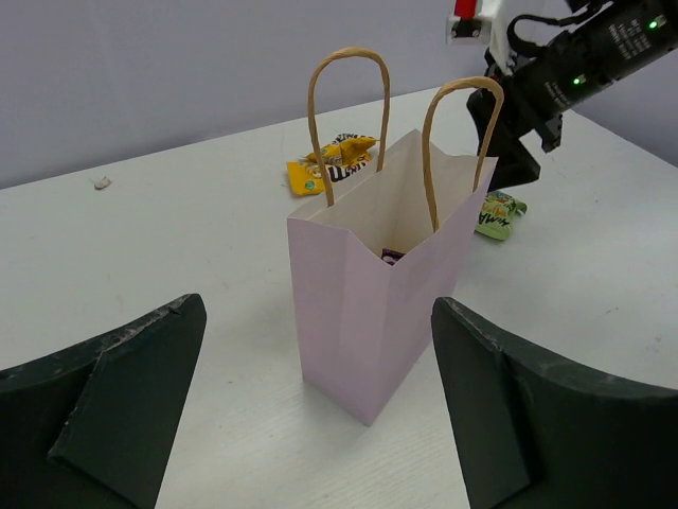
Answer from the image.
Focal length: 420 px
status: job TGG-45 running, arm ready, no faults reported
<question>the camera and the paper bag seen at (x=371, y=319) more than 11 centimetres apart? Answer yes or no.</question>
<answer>Yes.</answer>
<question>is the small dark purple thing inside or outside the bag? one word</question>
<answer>inside</answer>
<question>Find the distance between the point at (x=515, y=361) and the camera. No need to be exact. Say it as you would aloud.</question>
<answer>Nine centimetres.</answer>
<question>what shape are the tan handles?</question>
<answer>curved, upside-down u loops</answer>
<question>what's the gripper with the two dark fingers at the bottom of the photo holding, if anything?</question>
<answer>nothing, its fingers are open</answer>
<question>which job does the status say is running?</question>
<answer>TGG-45</answer>
